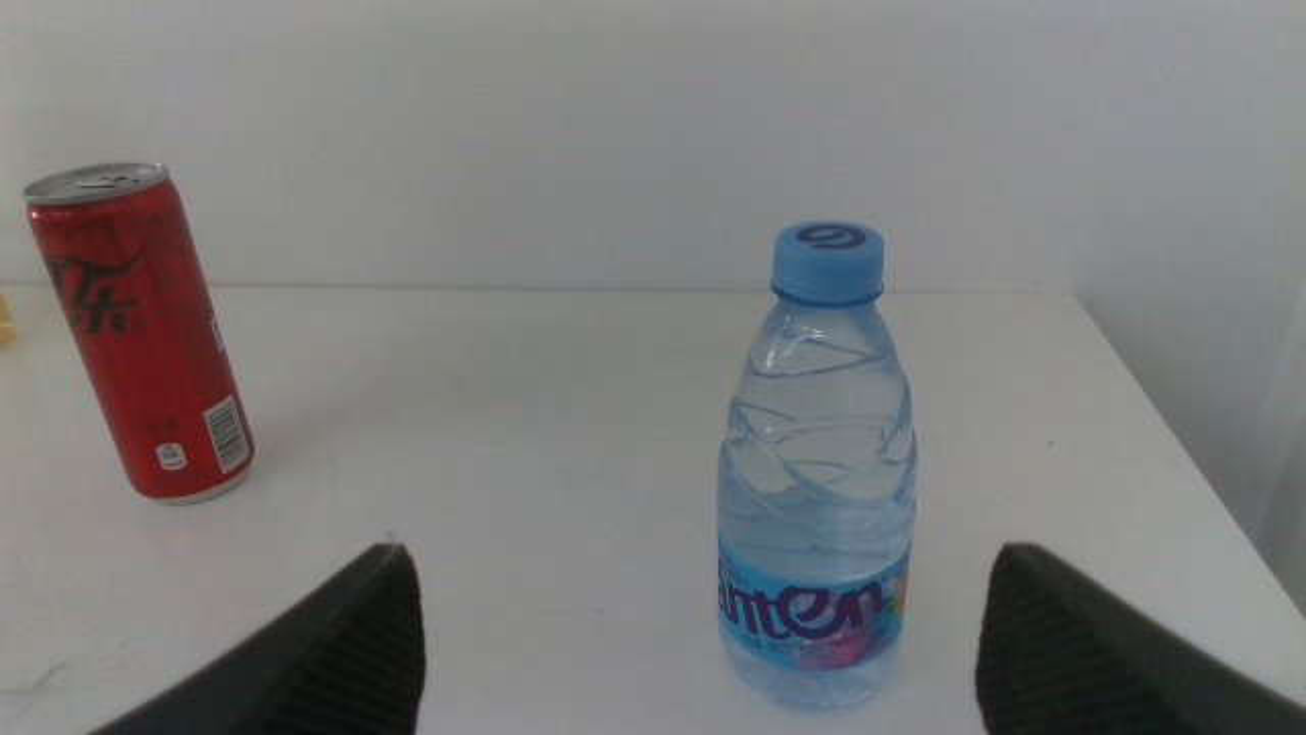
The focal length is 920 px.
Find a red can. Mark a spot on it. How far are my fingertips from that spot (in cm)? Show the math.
Where the fingertips would meet: at (704, 613), depth ≈ 11.9 cm
Red can: at (107, 215), depth ≈ 36.9 cm
Forward = object depth − fingertip depth = 36.9 − 11.9 = 25.0 cm
Right of the fingertips ≈ -22.4 cm
Down from the fingertips ≈ -9.2 cm
Straight-line distance = √(forward² + right² + down²) = √(25.0² + (-22.4)² + (-9.2)²) = 34.8 cm
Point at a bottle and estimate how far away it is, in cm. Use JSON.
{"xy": [819, 448], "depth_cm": 26.4}
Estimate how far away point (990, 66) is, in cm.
55.8
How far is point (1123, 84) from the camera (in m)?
0.553
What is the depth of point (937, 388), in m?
0.511
